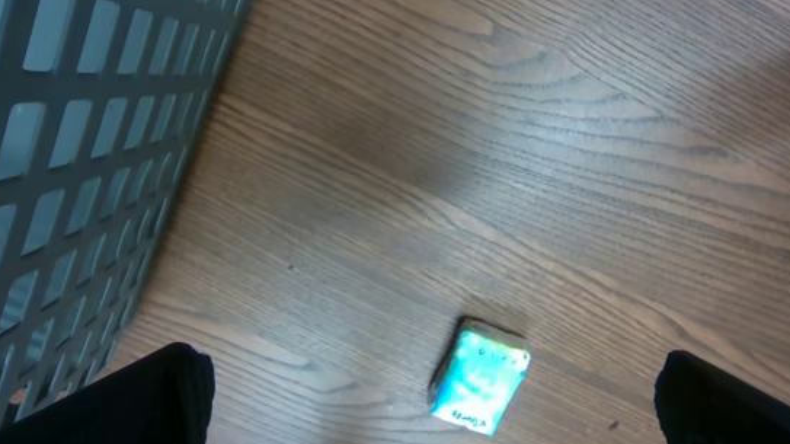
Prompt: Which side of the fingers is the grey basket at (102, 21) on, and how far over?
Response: Maybe 11.1 cm to the left.

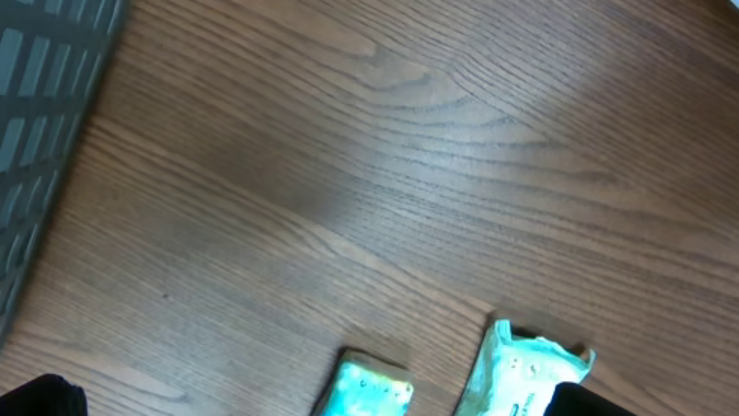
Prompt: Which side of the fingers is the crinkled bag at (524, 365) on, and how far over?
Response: Maybe 14.7 cm to the right.

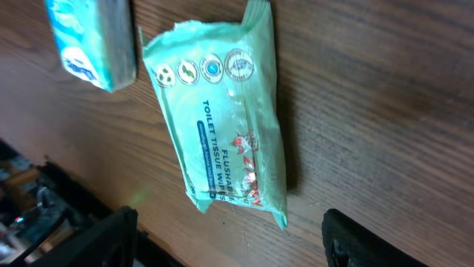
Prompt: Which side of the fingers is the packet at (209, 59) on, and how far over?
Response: Maybe 1.2 cm to the left.

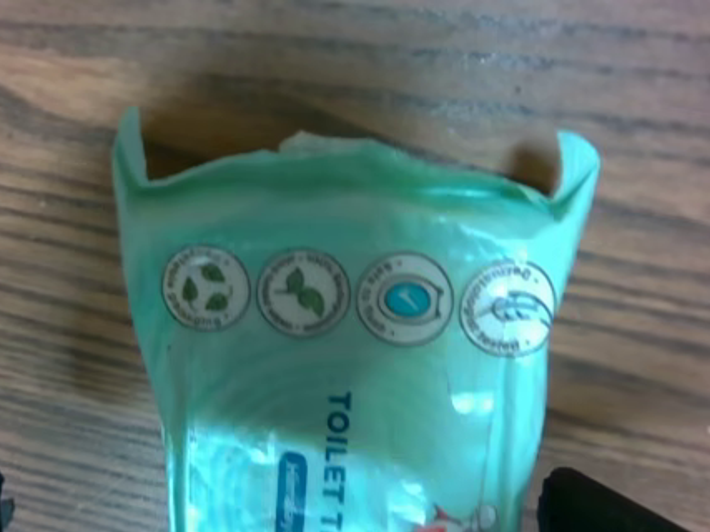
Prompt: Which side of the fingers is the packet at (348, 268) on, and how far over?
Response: Maybe 1.0 cm to the right.

